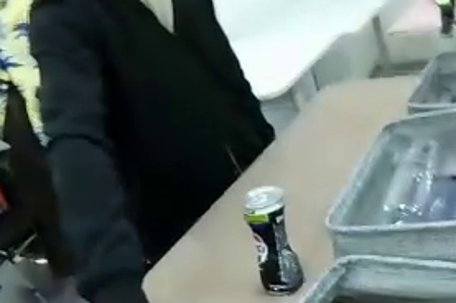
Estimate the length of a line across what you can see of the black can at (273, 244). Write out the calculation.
Physical size ≈ 13.8 cm
Opposite edges: (259, 186), (285, 294)
Apparent size = √((285 − 259)² + (294 − 186)²) = 111 px
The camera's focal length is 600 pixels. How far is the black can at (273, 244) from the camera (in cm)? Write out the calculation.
Distance from the camera = focal length × physical size / apparent size = 600 × 13.8 / 111 = 74.6 cm
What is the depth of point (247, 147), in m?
1.125
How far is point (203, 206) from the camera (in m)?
1.112
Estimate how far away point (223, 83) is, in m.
1.073
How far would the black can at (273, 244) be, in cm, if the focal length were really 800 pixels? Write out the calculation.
Distance from the camera = focal length × physical size / apparent size = 800 × 13.8 / 111 = 99.5 cm
